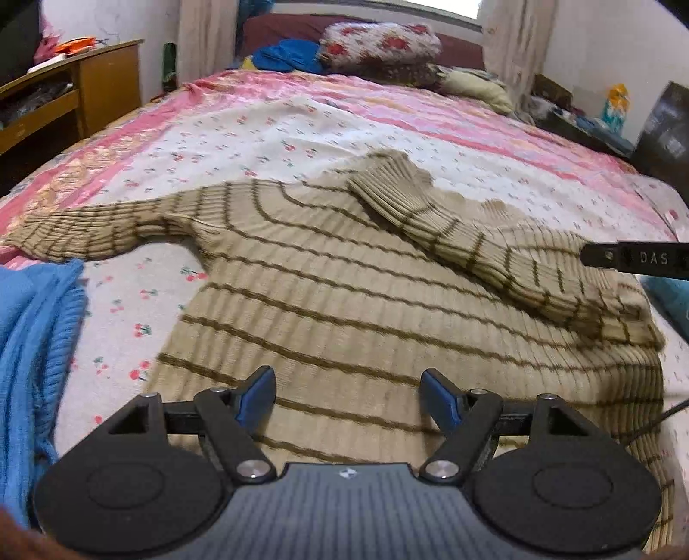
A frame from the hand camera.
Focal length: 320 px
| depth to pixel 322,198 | 26 centimetres |
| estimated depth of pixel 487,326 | 19 centimetres |
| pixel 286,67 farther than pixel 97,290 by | 122 centimetres |
